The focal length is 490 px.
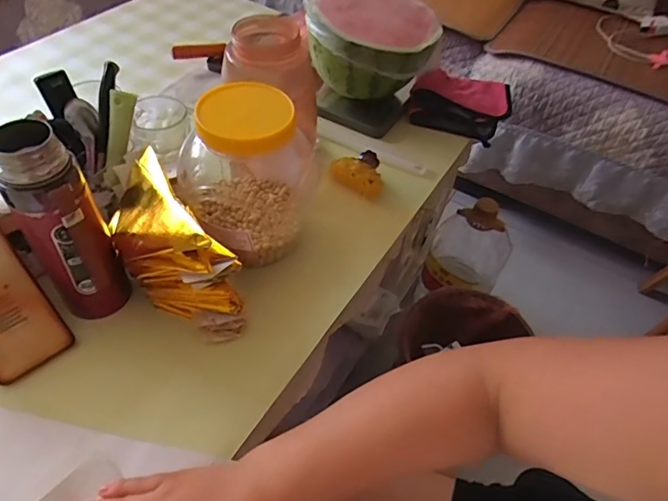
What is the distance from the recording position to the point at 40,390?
481mm

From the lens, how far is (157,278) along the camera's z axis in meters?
0.486

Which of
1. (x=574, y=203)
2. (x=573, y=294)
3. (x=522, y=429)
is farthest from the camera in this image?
(x=573, y=294)

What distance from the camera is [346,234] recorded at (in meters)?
0.640

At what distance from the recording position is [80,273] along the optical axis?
46.5 cm

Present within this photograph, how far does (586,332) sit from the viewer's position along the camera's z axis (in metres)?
1.327

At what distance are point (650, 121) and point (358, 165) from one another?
2.386 feet

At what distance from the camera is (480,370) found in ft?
1.210

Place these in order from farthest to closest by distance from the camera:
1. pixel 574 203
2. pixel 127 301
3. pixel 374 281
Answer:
pixel 574 203
pixel 374 281
pixel 127 301

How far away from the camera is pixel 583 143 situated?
3.511 ft

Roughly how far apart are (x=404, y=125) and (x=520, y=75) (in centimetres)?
46.3

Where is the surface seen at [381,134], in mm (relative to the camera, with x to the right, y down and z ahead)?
(74, -181, 759)

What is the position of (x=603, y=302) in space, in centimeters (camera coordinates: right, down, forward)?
(71.7, 13.8, 128.9)

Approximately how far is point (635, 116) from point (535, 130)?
0.195m

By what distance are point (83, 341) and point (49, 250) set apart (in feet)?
0.378

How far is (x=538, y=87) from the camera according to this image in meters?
1.059

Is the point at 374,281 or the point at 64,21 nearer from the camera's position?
the point at 374,281

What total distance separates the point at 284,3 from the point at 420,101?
739mm

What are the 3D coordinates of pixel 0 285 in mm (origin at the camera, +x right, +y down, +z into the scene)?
(-320, 33, 466)

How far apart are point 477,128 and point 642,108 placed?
0.482 m

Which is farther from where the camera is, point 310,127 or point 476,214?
point 476,214

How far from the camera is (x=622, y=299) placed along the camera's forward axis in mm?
1266

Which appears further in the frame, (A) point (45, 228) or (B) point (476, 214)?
(B) point (476, 214)
